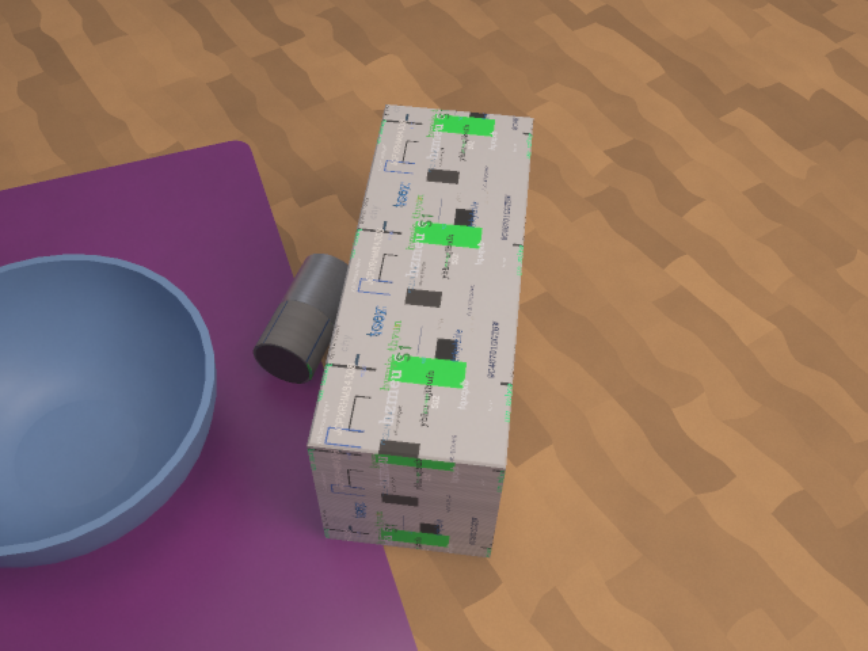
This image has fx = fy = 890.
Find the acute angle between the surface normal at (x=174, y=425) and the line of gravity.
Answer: 40 deg.
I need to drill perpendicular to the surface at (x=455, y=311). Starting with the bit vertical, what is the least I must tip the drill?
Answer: 0 deg.
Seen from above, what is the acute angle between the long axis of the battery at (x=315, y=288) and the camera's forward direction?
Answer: 18 deg.
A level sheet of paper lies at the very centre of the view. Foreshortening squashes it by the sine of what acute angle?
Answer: 54 deg.
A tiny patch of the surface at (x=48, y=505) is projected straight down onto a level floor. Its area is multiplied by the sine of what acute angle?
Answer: 86 deg.
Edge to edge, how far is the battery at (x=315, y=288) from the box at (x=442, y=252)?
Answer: 6 millimeters.
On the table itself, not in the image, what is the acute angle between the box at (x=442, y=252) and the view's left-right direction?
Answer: 83 deg.
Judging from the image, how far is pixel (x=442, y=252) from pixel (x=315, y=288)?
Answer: 71 millimeters.
